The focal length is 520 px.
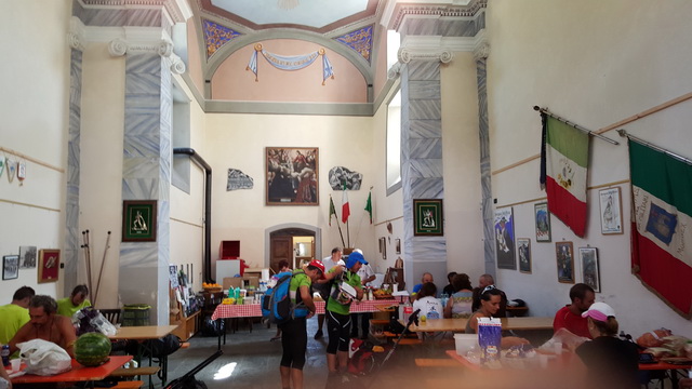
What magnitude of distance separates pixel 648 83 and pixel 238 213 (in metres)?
12.0

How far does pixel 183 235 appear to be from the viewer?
40.8 feet

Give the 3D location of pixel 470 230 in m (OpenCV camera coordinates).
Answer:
(2.54, 0.74, 10.61)

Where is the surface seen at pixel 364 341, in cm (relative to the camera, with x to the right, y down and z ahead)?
(27, 207, 732)

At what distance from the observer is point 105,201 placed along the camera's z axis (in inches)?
380

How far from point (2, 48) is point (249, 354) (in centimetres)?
619

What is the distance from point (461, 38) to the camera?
431 inches

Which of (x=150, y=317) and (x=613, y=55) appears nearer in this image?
(x=613, y=55)

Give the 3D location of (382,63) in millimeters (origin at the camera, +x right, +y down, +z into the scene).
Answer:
(1056, -3829, 15234)

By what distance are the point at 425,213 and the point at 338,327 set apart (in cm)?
398

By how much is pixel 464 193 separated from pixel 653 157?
510 cm

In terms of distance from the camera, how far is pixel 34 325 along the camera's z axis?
5.11 m

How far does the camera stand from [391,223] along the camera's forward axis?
13492 millimetres

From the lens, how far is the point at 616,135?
638cm

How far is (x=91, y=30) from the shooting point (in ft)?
32.6

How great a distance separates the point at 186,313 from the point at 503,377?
28.4ft

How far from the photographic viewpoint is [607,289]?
659 cm

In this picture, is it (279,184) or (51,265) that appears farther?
(279,184)

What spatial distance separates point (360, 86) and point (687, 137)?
1209cm

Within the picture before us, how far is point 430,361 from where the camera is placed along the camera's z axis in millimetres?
5543

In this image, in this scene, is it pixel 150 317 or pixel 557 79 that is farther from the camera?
pixel 150 317

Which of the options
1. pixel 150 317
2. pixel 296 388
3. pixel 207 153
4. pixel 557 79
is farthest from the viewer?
pixel 207 153

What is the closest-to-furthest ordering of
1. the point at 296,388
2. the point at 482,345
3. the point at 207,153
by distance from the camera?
the point at 482,345, the point at 296,388, the point at 207,153
